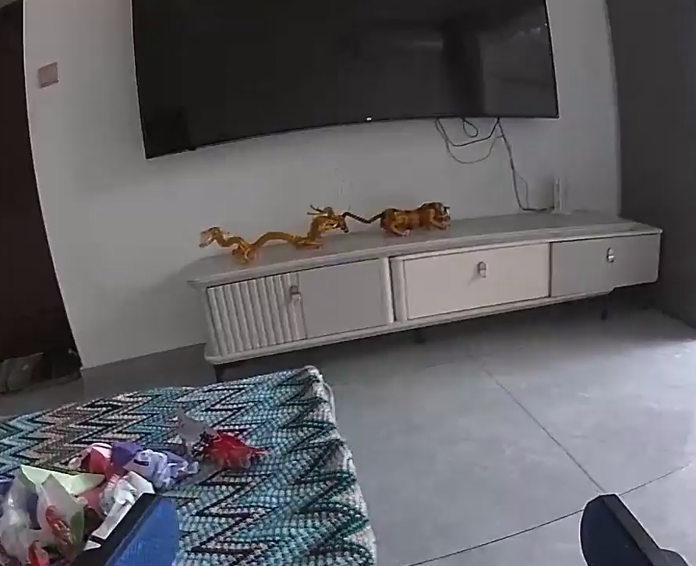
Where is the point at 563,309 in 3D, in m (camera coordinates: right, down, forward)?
(0.918, 0.094, 1.904)

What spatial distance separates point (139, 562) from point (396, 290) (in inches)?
59.95

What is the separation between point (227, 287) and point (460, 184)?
0.980 metres

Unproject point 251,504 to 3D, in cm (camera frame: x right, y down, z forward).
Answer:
(-8.3, 18.1, 36.3)

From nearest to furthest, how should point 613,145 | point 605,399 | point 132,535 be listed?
point 132,535, point 605,399, point 613,145

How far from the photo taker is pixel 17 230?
81.41 inches

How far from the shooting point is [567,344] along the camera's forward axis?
63.29 inches

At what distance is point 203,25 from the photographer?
145.5cm

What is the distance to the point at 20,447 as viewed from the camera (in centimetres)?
48.8

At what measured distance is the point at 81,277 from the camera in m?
1.664

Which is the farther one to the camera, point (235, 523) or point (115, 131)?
point (115, 131)

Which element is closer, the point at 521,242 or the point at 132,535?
the point at 132,535

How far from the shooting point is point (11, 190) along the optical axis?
201.9 centimetres

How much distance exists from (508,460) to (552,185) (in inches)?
51.64

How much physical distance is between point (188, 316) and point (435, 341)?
939 mm

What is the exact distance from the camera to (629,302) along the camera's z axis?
191.0cm

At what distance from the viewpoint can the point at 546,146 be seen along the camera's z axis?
1.863 m

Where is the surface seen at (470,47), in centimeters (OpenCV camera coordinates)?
(44.4, -92.0, 164.6)

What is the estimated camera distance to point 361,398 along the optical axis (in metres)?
1.427

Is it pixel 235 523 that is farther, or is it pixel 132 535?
pixel 235 523

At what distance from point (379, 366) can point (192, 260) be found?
78.4cm

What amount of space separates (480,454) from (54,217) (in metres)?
1.689

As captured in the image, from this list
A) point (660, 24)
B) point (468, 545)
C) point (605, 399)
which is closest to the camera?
point (468, 545)
